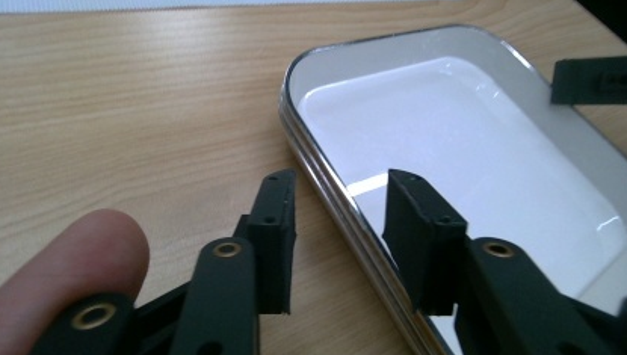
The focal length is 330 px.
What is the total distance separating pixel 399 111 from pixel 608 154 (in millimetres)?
115

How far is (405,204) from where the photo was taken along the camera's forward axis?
8.4 cm

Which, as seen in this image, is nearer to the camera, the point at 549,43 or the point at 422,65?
the point at 422,65

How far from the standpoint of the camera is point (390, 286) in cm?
9.6

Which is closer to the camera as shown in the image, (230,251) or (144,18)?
(230,251)

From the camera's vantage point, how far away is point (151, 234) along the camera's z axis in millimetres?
120

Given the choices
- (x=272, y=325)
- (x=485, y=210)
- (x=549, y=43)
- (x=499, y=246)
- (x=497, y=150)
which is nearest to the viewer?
(x=499, y=246)

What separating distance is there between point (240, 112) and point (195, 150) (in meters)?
0.03

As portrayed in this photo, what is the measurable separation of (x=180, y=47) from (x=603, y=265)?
0.25 metres

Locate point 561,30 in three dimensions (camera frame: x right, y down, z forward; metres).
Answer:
(0.237, -0.140, 0.311)

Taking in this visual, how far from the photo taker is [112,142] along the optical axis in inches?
5.27

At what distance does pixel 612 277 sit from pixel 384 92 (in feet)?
0.49

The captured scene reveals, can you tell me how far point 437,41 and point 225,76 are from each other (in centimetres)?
12.5

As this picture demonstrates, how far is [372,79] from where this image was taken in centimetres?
18.8

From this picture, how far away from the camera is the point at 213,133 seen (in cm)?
14.9

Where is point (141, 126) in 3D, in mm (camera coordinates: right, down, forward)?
(-74, -22, 141)

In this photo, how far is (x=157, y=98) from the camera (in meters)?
0.15

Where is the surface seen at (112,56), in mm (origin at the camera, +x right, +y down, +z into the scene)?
(-96, -58, 155)

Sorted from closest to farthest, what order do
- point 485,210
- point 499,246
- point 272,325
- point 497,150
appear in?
point 499,246
point 272,325
point 485,210
point 497,150

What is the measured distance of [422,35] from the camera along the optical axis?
183mm

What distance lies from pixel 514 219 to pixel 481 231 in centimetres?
2.3

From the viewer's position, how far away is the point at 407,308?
0.09m

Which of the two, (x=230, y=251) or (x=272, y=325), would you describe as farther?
(x=272, y=325)
